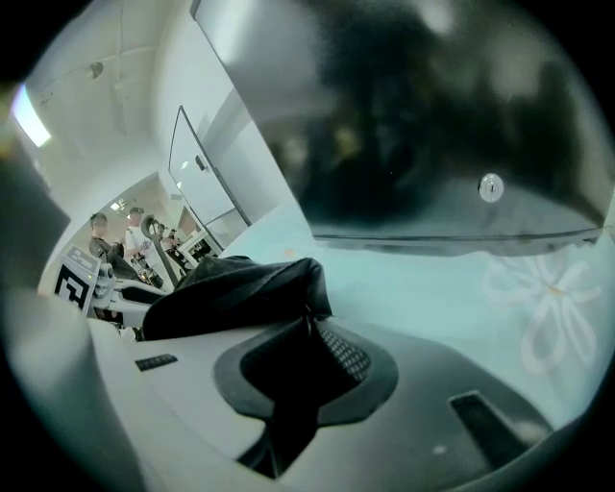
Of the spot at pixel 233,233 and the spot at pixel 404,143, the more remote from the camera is the spot at pixel 233,233.
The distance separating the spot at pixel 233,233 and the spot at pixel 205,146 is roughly 129 cm.
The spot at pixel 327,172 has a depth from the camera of 14 cm.
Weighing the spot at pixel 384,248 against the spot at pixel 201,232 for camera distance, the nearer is the spot at pixel 384,248.
